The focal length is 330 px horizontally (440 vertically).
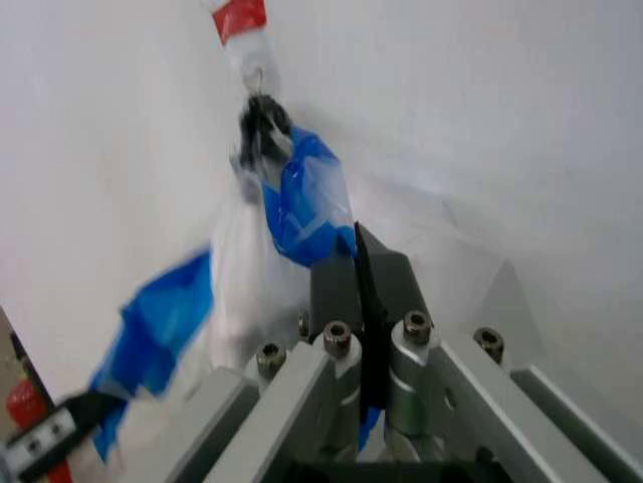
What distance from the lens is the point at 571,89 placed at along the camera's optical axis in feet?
0.807

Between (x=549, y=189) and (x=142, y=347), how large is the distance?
1.069 feet

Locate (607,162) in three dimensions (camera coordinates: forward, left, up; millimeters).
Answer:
(251, -225, 48)

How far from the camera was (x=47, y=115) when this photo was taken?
18.51 inches

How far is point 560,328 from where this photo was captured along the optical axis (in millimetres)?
298

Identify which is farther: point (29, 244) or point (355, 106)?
point (29, 244)

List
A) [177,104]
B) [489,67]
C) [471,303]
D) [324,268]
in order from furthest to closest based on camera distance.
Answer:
1. [177,104]
2. [471,303]
3. [489,67]
4. [324,268]

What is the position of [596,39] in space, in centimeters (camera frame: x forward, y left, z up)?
(23.3, -20.1, 11.1)

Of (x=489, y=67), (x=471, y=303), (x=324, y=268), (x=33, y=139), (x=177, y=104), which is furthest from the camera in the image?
(x=33, y=139)

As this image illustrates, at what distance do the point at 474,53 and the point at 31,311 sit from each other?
852 millimetres

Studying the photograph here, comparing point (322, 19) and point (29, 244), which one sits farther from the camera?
point (29, 244)

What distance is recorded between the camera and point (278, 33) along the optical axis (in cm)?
31.5

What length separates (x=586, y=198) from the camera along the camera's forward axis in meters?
0.262

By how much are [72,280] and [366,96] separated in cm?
57.2

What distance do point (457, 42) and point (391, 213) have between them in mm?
119

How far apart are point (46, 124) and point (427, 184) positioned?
54.0 centimetres

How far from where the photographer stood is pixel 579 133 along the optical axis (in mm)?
252

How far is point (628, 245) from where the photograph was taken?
0.855 ft

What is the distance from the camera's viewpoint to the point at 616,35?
0.751ft

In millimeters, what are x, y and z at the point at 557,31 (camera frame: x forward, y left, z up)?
(239, -177, 119)

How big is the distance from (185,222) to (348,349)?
395mm

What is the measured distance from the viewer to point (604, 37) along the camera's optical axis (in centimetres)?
23.1
